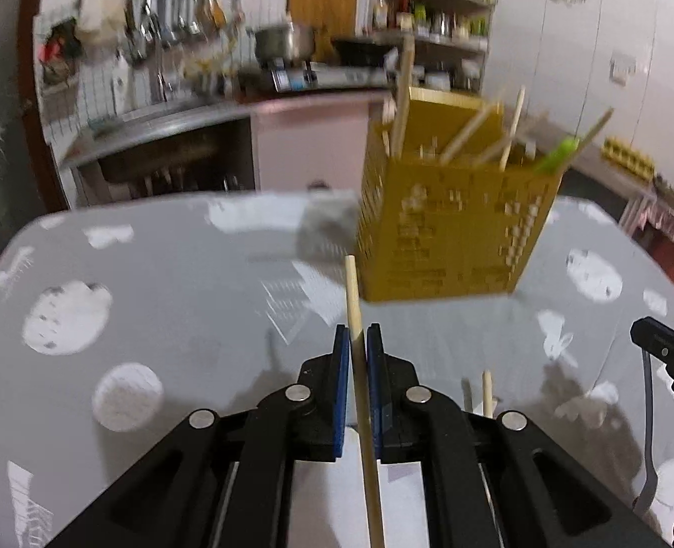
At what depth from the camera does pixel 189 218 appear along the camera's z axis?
0.332 meters

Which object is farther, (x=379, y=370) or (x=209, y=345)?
(x=209, y=345)

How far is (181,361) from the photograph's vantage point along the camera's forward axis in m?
0.202

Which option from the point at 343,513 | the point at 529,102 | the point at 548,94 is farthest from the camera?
the point at 529,102

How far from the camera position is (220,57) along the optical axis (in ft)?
3.472

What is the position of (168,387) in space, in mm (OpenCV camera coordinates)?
(-120, 81, 185)

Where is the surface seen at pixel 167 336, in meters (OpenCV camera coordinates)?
(-0.135, 0.051, 0.216)

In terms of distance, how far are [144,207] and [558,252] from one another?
0.547 m

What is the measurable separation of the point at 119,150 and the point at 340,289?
0.884 metres

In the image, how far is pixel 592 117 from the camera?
104.9cm

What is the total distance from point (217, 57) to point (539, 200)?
1.418 meters

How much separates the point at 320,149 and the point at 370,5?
3.646ft

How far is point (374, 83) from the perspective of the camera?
110.2 cm

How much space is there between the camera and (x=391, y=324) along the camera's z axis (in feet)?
0.799

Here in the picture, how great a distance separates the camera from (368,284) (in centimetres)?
25.3

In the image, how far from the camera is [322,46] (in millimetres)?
1290

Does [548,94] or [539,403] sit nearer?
[539,403]

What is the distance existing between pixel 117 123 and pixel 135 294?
99.1cm

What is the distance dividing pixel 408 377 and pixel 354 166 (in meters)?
1.348

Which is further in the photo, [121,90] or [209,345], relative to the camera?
[121,90]

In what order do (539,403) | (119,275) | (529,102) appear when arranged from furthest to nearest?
(529,102)
(119,275)
(539,403)

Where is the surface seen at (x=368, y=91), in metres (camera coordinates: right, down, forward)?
(0.116, -0.726, 1.074)

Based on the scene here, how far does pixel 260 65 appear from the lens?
0.989 metres
